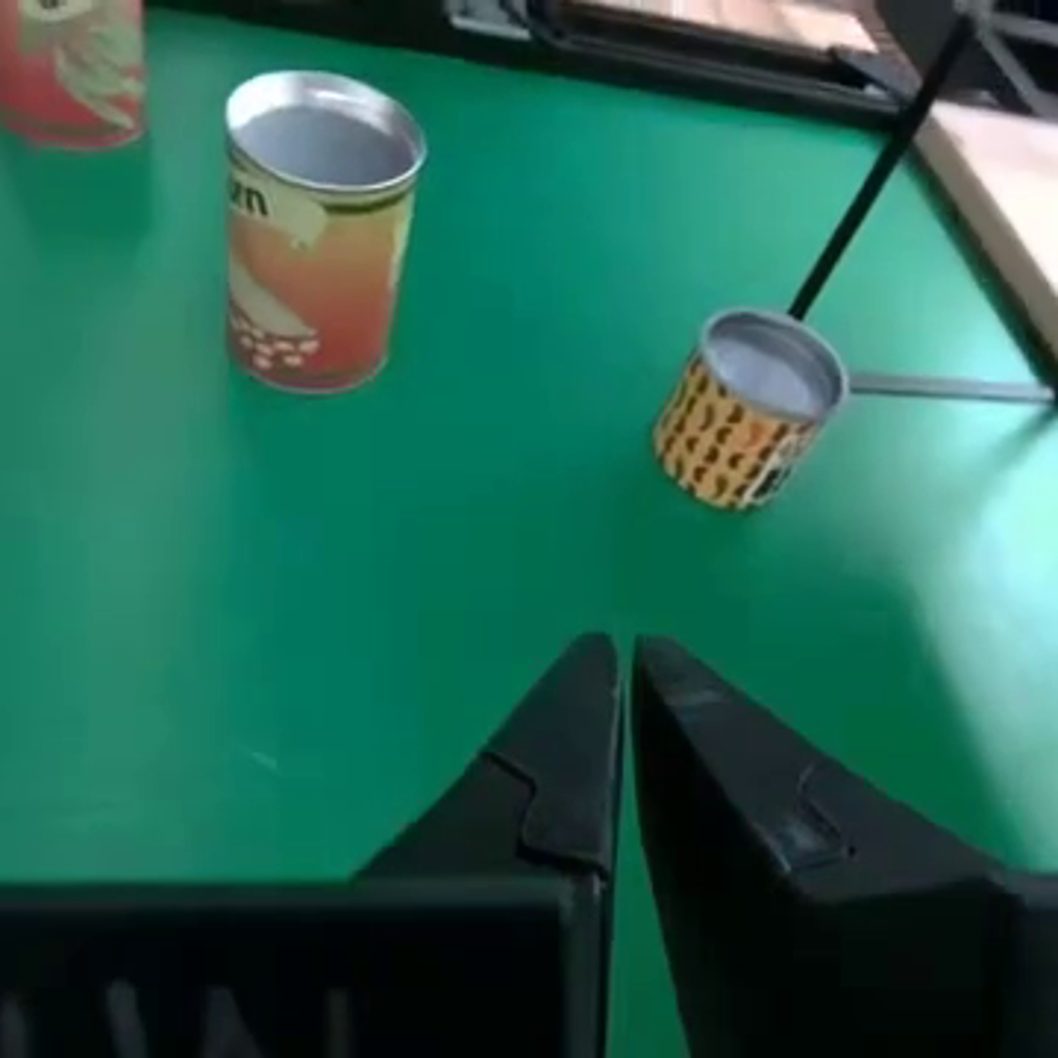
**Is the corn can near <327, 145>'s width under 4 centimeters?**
No

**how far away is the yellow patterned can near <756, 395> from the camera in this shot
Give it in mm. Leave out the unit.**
379

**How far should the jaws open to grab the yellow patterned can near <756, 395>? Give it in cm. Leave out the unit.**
5.8

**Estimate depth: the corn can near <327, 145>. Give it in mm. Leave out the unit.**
346

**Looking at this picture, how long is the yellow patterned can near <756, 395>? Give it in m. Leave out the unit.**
0.085

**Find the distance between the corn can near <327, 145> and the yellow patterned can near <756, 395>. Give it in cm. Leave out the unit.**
18.8

